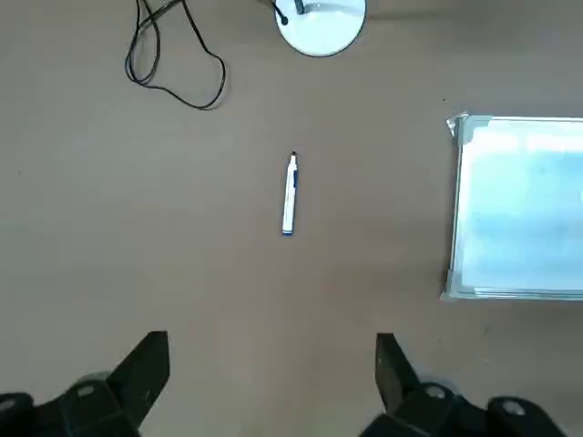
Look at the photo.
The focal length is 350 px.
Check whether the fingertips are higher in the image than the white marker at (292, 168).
no

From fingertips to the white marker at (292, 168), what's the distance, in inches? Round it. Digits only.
17

